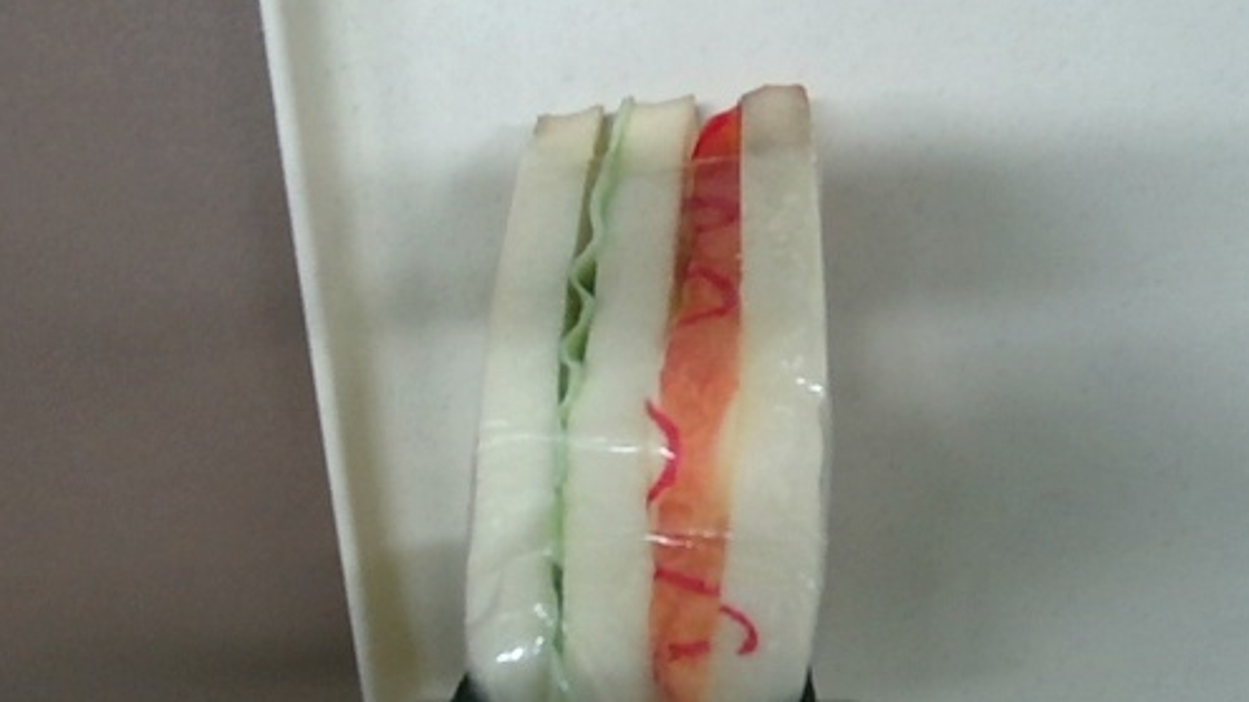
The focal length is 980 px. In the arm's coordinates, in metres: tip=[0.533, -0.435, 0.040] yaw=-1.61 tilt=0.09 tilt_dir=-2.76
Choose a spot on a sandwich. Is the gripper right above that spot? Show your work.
Sandwich: pixel (654, 531)
Going straight down, the gripper lands at: (653, 654)
Offset right in the picture ≈ 0.002 m
Offset up in the picture ≈ 0.037 m
Picture right, in the arm's axes = (cos(yaw), sin(yaw)) = (cos(-1.61), sin(-1.61)) = (-0.039, -0.999)
Picture up, in the arm's axes = (-sin(yaw), cos(yaw)) = (0.999, -0.039)
Move = offset right * picture right + offset up * picture up = 0.002 * (-0.039, -0.999) + 0.037 * (0.999, -0.039) = (0.037, -0.003) m
Target = tip + move = (0.533, -0.435) + (0.037, -0.003) = (0.570, -0.438) m
Distance to move = sqrt(0.037^2 + (-0.003)^2) = 0.037 m
Lined up (within 0.02 m)? 0.037 >= 0.02, so no
